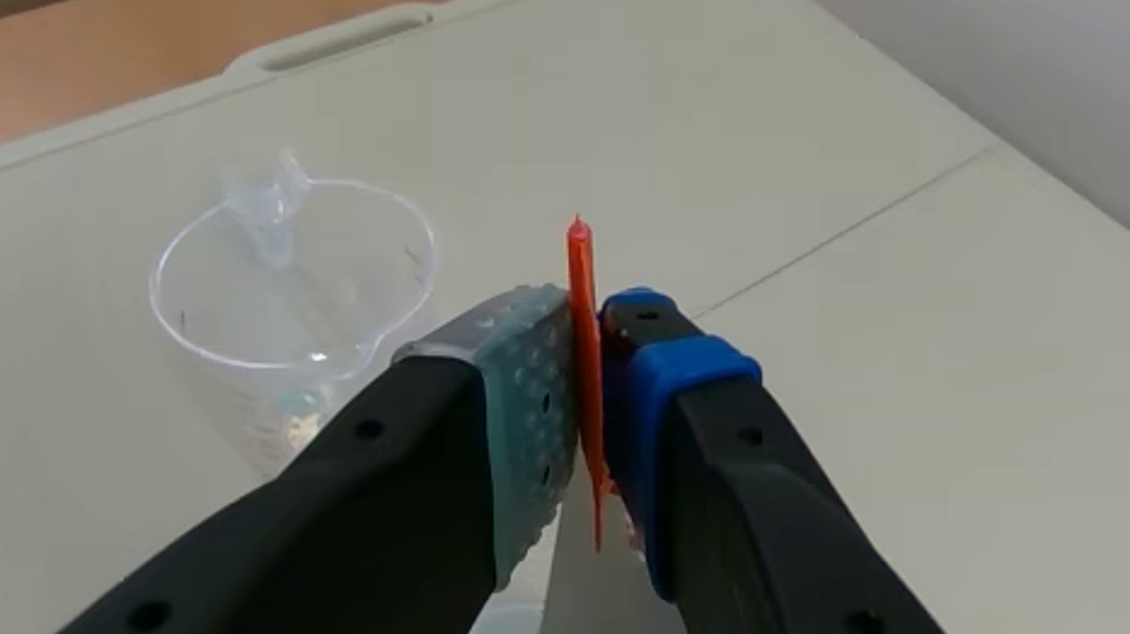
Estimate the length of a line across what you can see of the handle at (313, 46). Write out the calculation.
Real size ≈ 12.6 cm
Edges: (226, 74), (429, 10)
Size in pixels = √((429 − 226)² + (74 − 10)²) = 213 px
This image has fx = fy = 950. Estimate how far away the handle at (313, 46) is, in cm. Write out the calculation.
Distance = focal length × real size ÷ size in pixels = 950 × 12.6 ÷ 213 = 56.2 cm
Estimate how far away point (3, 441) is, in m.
0.36
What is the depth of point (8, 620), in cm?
32.2
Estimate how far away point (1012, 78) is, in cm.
69.3
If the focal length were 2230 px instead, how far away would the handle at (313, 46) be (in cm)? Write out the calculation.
Distance = focal length × real size ÷ size in pixels = 2230 × 12.6 ÷ 213 = 131.9 cm
